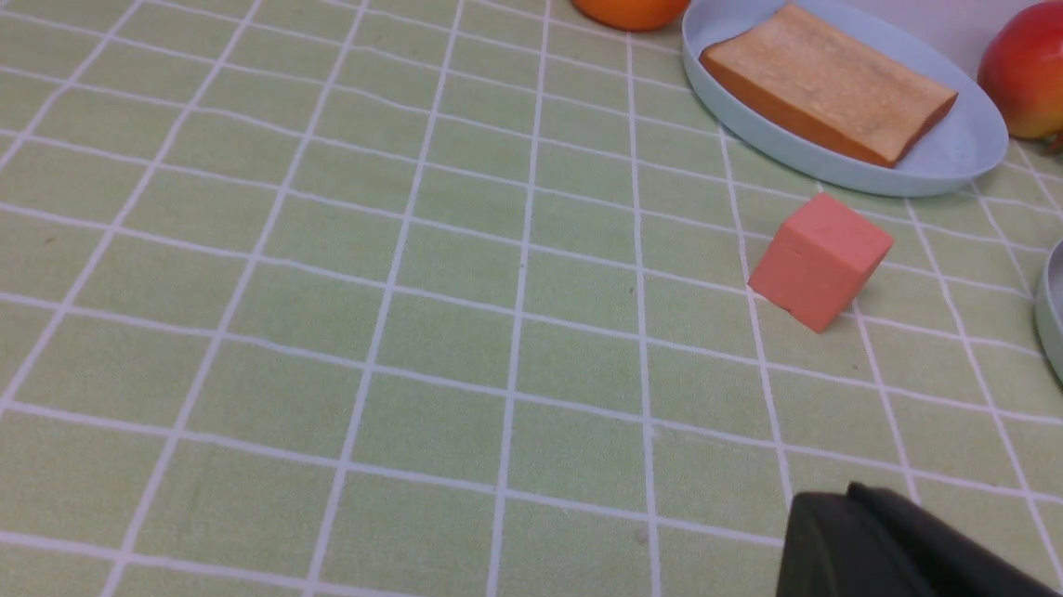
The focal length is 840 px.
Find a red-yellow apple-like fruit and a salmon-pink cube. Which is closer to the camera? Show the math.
Red-yellow apple-like fruit: at (1050, 68), depth ≈ 45.4 cm
Salmon-pink cube: at (819, 262), depth ≈ 32.1 cm
Depths: 32.1 < 45.4
Closer: salmon-pink cube
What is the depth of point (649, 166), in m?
0.390
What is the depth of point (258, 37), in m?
0.389
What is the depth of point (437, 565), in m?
0.229
